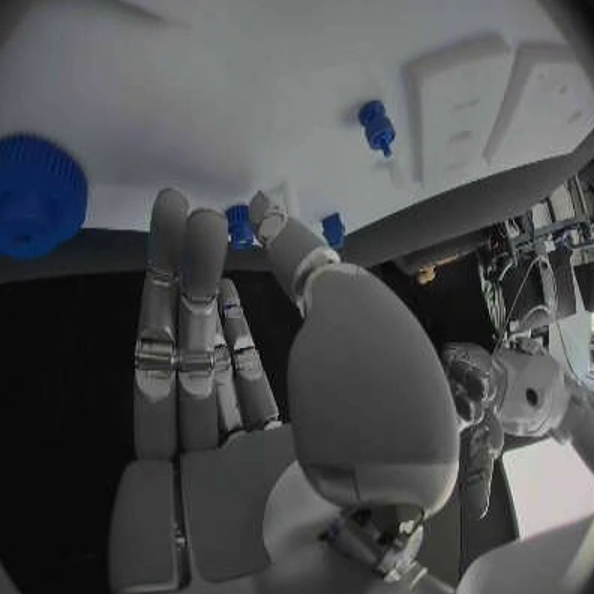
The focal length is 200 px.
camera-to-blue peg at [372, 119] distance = 7.6 centimetres
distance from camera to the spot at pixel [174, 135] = 6.4 centimetres
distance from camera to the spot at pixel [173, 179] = 8.7 centimetres
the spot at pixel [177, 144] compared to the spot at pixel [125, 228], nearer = the spot at pixel [177, 144]
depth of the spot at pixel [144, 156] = 6.5 centimetres
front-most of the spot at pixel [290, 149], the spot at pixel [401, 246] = the spot at pixel [290, 149]
